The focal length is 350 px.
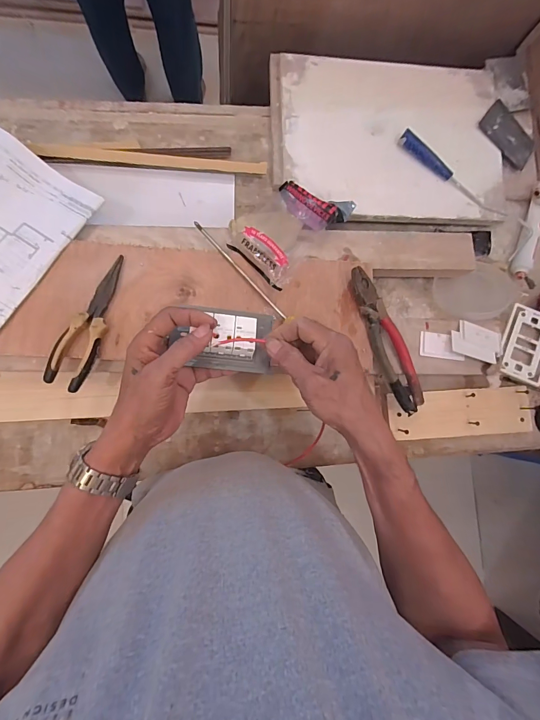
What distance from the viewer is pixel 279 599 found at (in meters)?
0.238

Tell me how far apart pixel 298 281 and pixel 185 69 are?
1.372 meters

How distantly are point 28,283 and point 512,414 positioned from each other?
2.590ft

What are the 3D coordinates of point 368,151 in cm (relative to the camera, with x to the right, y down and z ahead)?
(17.2, -36.4, 61.7)

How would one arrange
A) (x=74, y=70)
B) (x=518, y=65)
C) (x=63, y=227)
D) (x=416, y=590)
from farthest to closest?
1. (x=74, y=70)
2. (x=518, y=65)
3. (x=63, y=227)
4. (x=416, y=590)

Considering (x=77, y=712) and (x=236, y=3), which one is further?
(x=236, y=3)

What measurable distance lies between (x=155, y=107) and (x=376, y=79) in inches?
15.84

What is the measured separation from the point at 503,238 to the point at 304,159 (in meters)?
0.407

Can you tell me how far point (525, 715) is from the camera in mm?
257

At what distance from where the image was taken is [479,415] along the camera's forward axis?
23.69 inches

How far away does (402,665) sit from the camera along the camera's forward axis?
0.722ft

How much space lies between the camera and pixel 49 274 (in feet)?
1.612

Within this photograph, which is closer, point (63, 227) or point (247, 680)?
point (247, 680)

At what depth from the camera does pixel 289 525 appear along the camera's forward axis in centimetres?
31.3

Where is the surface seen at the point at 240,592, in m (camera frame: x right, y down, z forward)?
(-0.021, 0.163, 0.248)

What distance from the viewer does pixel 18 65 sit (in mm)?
1717

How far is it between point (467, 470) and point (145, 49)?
241.6 centimetres

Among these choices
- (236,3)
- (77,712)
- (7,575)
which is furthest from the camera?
(236,3)

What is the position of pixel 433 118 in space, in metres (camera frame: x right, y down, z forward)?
(0.294, -0.434, 0.635)

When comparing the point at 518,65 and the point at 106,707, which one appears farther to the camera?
the point at 518,65

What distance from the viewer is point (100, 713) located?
0.596 feet

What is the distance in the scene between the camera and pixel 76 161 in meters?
0.595

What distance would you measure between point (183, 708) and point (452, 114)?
0.861m
